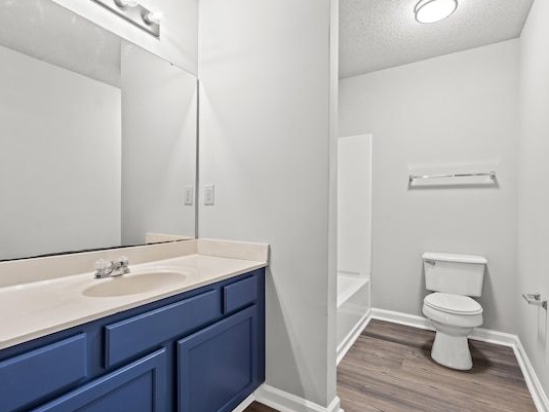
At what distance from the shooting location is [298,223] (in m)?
1.61

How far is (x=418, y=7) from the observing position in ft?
6.87

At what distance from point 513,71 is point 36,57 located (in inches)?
129

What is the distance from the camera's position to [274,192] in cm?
169

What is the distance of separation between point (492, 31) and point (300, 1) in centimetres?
178

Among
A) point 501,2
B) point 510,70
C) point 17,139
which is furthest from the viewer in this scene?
point 510,70

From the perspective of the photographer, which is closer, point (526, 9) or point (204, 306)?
point (204, 306)

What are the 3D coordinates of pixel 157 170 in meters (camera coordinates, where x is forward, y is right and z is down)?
(1.86, -0.76, -0.23)

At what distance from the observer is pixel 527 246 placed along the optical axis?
2.11m

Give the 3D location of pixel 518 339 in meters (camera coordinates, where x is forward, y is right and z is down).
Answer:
(2.37, 1.95, 1.07)

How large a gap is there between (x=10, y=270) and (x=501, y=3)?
3.25 meters

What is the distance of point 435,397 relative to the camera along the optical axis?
1.78 meters

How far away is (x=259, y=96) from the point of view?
5.73 ft

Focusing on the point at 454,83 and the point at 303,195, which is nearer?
the point at 303,195

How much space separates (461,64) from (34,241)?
11.1 ft

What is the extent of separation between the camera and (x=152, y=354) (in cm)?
110

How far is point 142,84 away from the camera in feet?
5.70

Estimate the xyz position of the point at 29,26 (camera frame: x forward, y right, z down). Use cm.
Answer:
(125, -107, -78)

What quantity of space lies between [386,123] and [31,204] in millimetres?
2894

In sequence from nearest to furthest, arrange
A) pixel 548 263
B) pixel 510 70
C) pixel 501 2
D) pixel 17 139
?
pixel 17 139
pixel 548 263
pixel 501 2
pixel 510 70

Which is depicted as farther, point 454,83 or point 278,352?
point 454,83

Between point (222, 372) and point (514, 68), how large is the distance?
3.15 m

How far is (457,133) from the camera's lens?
2.66 meters
